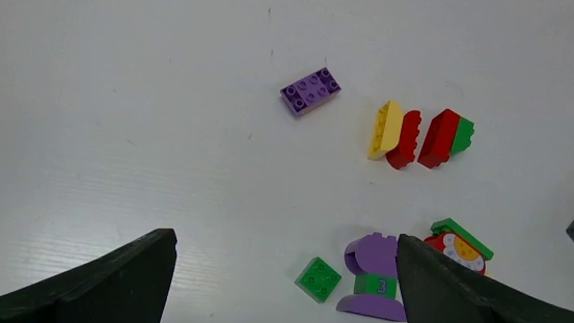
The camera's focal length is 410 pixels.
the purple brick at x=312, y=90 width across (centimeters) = 3.2
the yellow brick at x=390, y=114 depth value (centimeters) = 44.3
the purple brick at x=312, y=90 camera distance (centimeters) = 43.9
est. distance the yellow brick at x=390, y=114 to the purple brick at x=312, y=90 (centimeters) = 8.8
